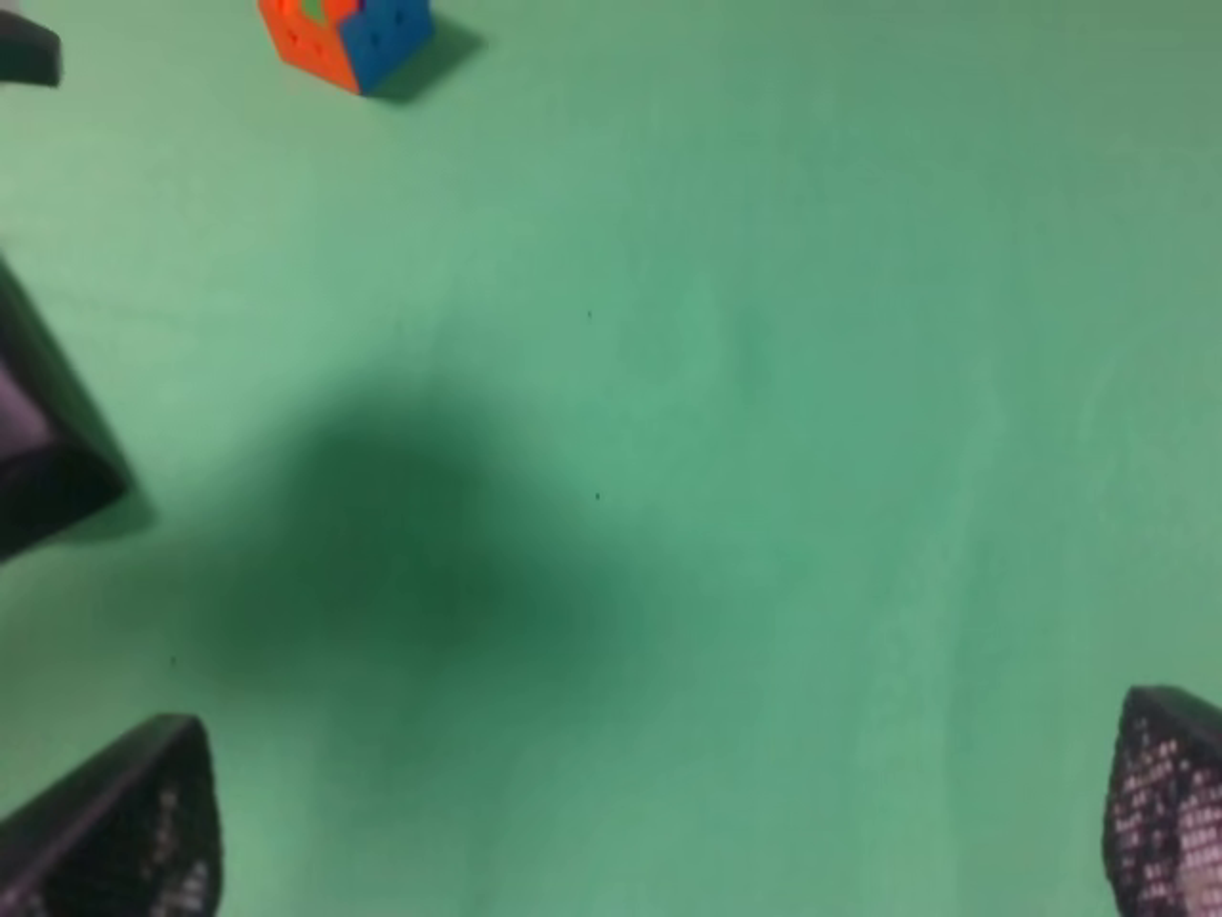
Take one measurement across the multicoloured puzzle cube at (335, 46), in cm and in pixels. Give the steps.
Physical span ≈ 6.9 cm
Endpoints: (275, 46), (421, 46)
Apparent span = 421 − 275 = 146 px
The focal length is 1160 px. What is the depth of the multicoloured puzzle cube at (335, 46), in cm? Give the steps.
Depth = focal length × physical span ÷ apparent span = 1160 × 6.9 ÷ 146 = 54.8 cm
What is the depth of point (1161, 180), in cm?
47.5
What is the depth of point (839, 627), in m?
0.378
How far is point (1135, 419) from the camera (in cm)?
41.2
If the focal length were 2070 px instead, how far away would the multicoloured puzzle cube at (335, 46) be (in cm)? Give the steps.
Depth = focal length × physical span ÷ apparent span = 2070 × 6.9 ÷ 146 = 97.8 cm
